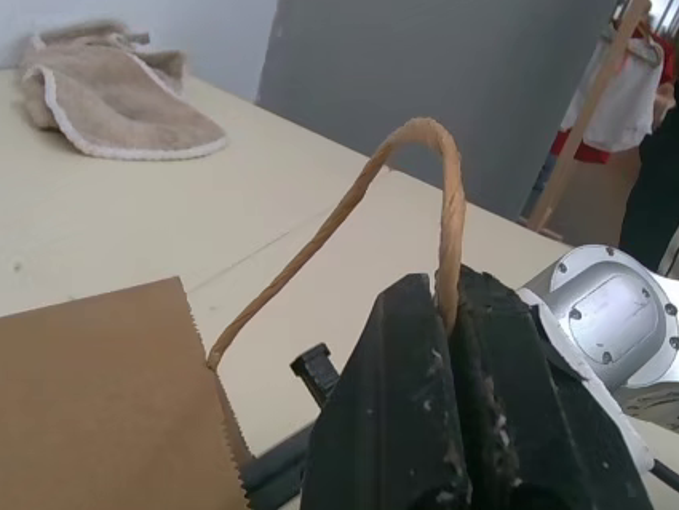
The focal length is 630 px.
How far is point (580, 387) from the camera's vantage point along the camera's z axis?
0.226 feet

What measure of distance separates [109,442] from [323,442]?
80mm

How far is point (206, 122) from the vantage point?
0.67 metres

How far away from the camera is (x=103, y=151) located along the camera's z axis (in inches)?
22.19

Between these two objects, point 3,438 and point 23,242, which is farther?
point 23,242

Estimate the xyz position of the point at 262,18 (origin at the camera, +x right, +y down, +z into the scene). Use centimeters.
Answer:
(-12.1, -37.7, 100.8)

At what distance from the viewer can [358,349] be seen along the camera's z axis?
0.243 feet

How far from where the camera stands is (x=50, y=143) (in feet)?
1.85

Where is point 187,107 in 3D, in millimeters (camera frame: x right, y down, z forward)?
(-158, -155, 675)

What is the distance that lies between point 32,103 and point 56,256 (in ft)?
0.72

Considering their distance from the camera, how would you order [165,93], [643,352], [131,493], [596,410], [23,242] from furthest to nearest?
[165,93] > [23,242] > [643,352] > [131,493] > [596,410]

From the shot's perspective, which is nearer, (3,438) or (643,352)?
(3,438)

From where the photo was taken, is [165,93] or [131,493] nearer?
[131,493]

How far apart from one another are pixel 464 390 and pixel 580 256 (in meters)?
0.19

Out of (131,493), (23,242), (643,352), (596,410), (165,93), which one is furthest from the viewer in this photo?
(165,93)

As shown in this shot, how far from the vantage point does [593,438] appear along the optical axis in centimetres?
6.1

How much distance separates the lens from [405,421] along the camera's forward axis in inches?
2.38

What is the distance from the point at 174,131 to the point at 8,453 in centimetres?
53.9

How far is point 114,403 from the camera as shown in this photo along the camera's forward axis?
140 mm

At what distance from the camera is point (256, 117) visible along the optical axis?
2.497 feet

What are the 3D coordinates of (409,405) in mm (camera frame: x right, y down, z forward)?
(7, 15, 62)

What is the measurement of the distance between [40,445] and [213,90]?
28.22 inches

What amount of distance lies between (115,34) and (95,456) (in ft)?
2.23
